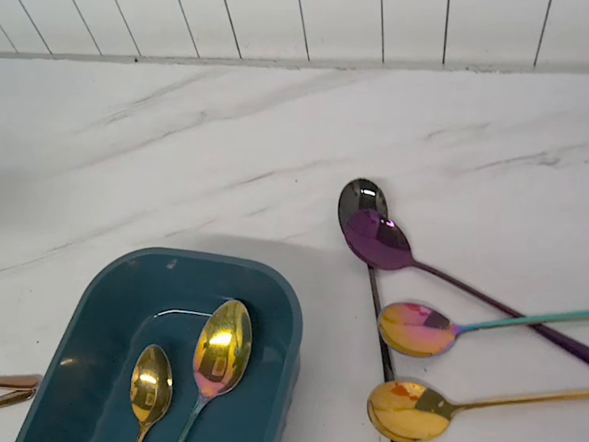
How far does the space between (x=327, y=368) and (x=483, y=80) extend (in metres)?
0.281

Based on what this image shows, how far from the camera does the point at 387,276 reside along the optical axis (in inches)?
16.09

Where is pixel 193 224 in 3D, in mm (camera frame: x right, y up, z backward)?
(-91, -5, -473)

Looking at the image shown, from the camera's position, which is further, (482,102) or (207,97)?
(207,97)

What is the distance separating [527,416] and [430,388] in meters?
0.060

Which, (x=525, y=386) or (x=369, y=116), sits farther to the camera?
(x=369, y=116)

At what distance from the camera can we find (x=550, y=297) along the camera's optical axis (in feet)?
1.240

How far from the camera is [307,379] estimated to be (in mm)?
372

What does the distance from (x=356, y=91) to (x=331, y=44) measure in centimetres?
7.1

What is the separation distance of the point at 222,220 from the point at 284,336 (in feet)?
0.438

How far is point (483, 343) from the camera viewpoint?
36.6 cm

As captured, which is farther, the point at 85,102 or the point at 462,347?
the point at 85,102

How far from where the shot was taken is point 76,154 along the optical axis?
1.824 feet

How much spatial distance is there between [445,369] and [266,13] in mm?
373

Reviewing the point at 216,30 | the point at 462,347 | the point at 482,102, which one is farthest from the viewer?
the point at 216,30

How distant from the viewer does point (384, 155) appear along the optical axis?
47.8 cm

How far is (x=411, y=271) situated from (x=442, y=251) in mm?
28

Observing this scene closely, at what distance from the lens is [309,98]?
20.99 inches

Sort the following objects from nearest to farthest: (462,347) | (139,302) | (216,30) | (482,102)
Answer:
(462,347) → (139,302) → (482,102) → (216,30)

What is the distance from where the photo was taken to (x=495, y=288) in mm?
388

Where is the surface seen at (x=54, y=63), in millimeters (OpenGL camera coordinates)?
(-289, 171, -652)

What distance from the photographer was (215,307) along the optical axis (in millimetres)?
407

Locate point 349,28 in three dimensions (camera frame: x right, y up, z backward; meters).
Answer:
(0.049, 0.167, -0.554)
